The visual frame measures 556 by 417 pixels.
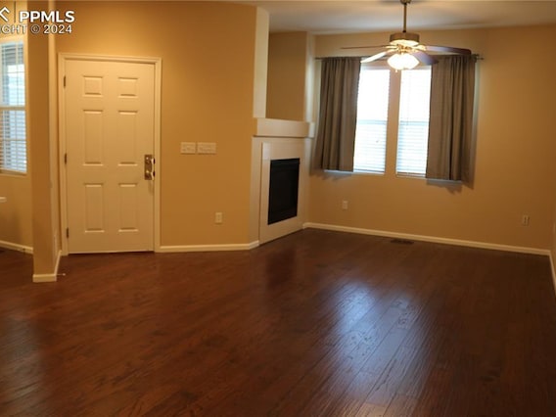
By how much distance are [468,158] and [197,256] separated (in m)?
3.57

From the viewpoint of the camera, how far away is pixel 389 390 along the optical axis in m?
2.89

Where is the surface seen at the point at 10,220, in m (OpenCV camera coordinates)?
(-2.95, 0.13, 5.70)

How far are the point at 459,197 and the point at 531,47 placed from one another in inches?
76.2

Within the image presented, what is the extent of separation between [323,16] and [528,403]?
4.66 metres

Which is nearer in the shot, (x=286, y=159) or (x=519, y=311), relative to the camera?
(x=519, y=311)

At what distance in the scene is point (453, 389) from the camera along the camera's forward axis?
9.65 feet

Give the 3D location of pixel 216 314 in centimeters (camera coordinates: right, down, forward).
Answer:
(-46, 80, 393)

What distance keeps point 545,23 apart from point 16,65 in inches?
230

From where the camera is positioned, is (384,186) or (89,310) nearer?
(89,310)

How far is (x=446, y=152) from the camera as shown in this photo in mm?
6593

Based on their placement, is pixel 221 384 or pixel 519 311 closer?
pixel 221 384

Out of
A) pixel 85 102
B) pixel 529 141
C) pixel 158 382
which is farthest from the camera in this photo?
pixel 529 141

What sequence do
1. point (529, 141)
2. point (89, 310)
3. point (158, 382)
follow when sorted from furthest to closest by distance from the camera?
point (529, 141)
point (89, 310)
point (158, 382)

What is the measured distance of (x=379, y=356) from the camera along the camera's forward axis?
10.9ft

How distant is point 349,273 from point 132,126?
2.73 m

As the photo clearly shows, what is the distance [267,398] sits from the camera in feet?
9.02

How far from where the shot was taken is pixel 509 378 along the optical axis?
310 cm

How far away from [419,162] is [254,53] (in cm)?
265

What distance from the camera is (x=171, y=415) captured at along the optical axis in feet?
8.35

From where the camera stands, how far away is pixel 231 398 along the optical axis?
2.73 meters

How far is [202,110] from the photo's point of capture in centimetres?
570

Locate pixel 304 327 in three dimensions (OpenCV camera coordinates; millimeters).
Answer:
(193, 856, 3770)
